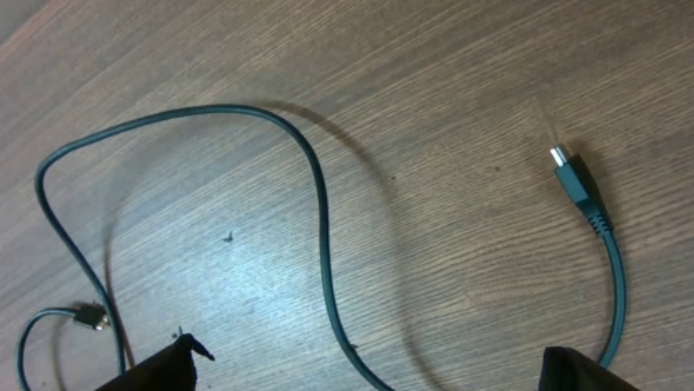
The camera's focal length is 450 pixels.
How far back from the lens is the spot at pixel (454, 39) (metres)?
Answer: Approximately 0.264 meters
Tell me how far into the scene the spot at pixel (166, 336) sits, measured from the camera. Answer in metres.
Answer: Approximately 0.351 meters
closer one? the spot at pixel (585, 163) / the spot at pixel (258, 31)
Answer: The spot at pixel (585, 163)
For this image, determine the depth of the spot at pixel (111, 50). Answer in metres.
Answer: Approximately 0.385 meters
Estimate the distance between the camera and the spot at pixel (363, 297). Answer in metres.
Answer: Approximately 0.284 meters
